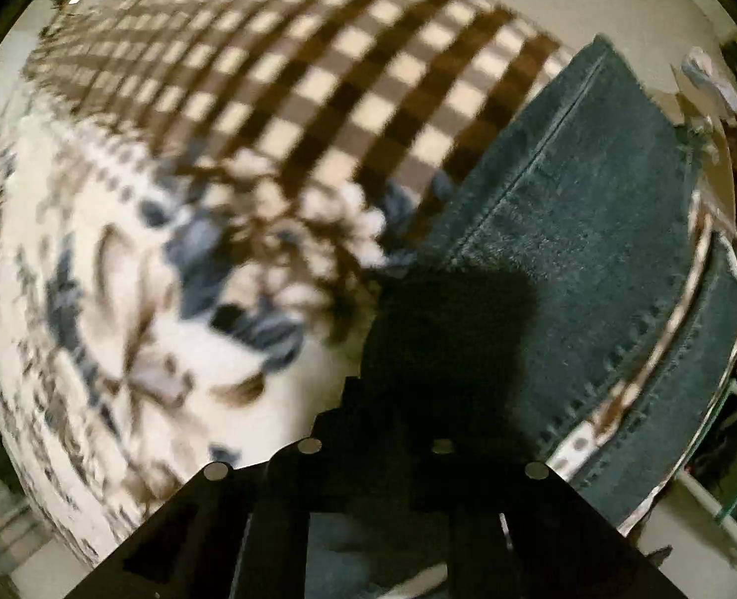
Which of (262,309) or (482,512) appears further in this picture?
(262,309)

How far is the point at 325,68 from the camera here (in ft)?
0.34

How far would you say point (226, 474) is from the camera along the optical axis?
2.60 inches

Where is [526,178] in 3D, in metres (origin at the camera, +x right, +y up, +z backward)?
(0.060, 0.047, -0.100)

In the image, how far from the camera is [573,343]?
111 mm

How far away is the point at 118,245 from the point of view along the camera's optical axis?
12.8 cm

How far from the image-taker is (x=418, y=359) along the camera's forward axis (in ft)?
0.39

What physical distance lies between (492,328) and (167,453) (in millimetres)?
200

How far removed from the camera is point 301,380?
129 mm

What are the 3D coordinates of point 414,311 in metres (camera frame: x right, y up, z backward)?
(0.018, -0.005, -0.117)

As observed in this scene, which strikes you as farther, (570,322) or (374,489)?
(570,322)

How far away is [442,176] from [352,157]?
0.04m

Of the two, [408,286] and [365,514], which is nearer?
[365,514]

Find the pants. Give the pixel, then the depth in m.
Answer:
[576,219], 0.100 m

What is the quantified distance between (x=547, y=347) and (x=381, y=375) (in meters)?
0.07

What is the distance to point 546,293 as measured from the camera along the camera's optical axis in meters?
0.11

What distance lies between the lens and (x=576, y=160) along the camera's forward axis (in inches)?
3.71

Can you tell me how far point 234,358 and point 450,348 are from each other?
0.10 meters
